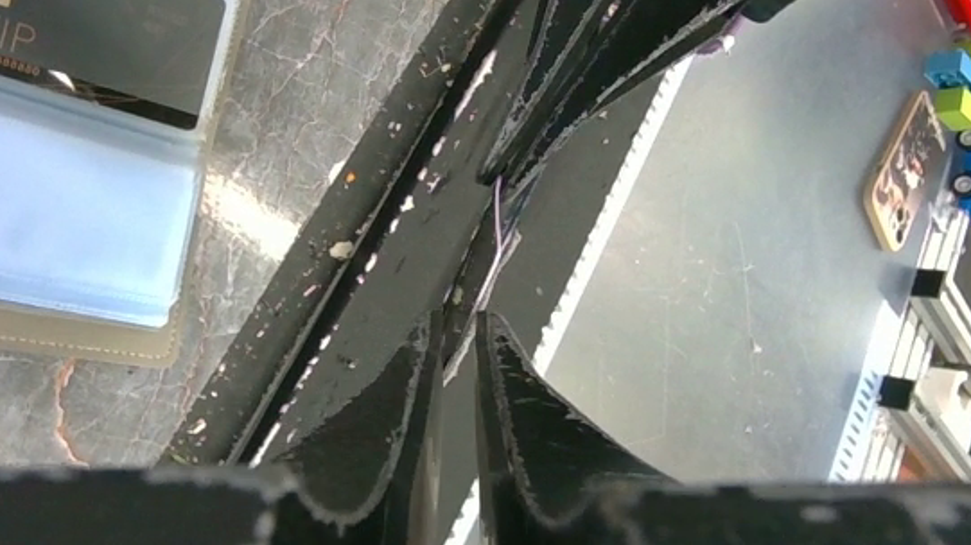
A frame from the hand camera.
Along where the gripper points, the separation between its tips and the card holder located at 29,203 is 8.7 centimetres.
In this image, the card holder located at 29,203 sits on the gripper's left.
